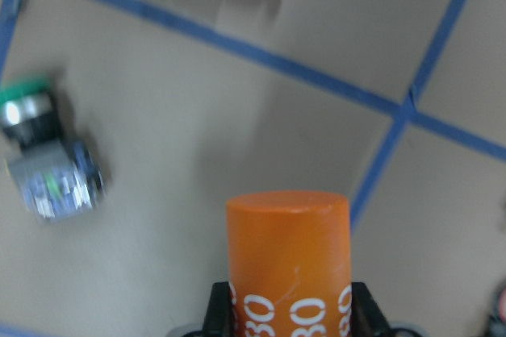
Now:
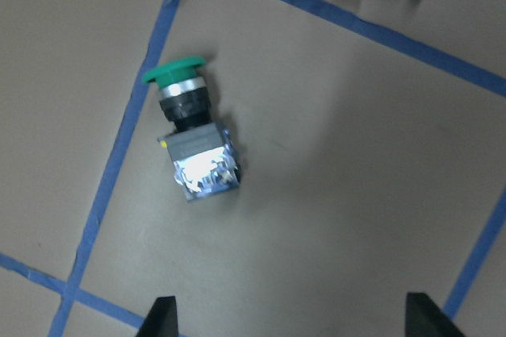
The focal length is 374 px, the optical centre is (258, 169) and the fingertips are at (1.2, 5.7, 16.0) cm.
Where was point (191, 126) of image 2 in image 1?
[36, 149]
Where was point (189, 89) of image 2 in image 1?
[31, 115]
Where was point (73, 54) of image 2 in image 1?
out of view
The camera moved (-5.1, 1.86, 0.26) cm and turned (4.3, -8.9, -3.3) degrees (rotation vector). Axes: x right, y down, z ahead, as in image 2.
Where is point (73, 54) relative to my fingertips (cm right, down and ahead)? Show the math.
Match in image 1: out of view, so can't triangulate
Estimated depth: about 24.0 cm
Right of the camera = (x - centre x) * depth / focal length = (73 - 258) * 24.0 / 374 = -11.9 cm
Down from the camera = (y - centre y) * depth / focal length = (54 - 169) * 24.0 / 374 = -7.4 cm
Offset = (right, down, depth) - fingertips = (-11.9, -7.4, 24.0) - (1.2, 5.7, 16.0) = (-13.1, -13.1, 8.0) cm
Between the fingers? no
